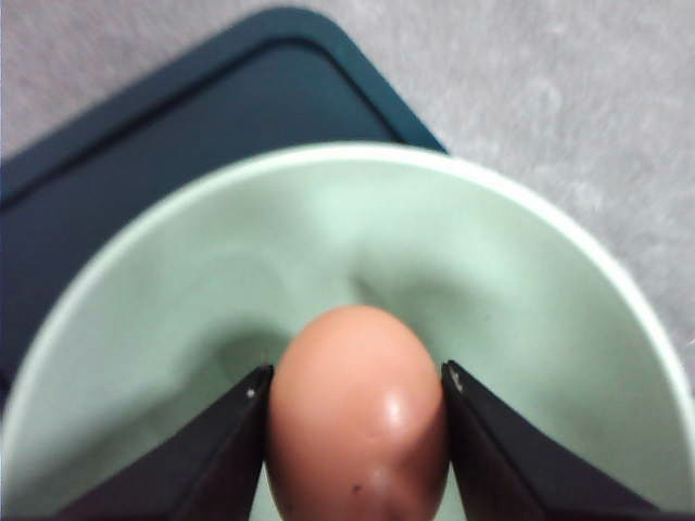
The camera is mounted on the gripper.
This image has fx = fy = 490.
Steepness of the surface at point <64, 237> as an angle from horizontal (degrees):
1
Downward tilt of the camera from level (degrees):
76
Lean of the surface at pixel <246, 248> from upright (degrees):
20
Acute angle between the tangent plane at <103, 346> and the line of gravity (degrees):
21
